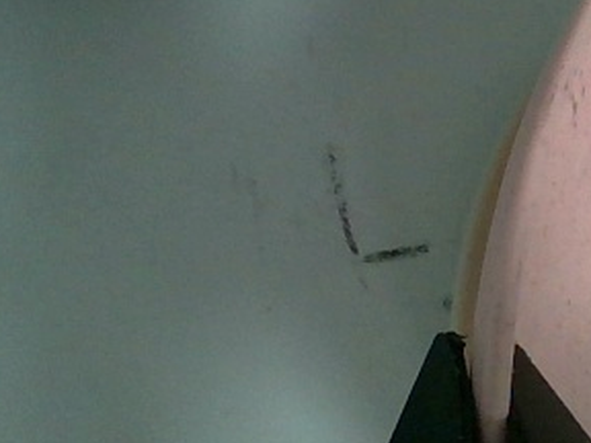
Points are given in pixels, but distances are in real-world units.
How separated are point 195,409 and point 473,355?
10.9cm

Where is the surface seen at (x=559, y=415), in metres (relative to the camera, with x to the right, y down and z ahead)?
(0.027, 0.020, 0.083)

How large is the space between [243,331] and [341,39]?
7.9 cm

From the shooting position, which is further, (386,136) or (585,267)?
(386,136)

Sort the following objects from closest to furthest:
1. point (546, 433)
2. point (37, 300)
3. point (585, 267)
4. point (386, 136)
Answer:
point (546, 433)
point (585, 267)
point (37, 300)
point (386, 136)

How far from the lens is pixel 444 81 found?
0.215 meters

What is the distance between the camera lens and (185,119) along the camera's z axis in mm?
202

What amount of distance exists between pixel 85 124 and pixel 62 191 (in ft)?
0.056

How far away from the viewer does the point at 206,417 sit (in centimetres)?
19.0

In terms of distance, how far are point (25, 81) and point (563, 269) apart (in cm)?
13.4

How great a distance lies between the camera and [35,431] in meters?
0.185

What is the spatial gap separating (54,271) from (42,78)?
46 mm

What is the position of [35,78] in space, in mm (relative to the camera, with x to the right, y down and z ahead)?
(-61, -34, 198)

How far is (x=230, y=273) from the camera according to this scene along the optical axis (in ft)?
0.645

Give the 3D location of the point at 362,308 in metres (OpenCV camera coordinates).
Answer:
(0.016, 0.021, 0.200)

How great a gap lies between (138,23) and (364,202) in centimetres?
7.1

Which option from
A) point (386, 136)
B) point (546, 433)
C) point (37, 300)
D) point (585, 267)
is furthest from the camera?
point (386, 136)

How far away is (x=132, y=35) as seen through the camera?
204 millimetres

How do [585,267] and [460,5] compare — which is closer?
[585,267]

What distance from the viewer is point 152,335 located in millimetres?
191

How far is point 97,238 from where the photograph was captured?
19.3 cm

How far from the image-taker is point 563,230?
4.88 inches

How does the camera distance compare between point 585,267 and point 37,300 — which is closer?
point 585,267
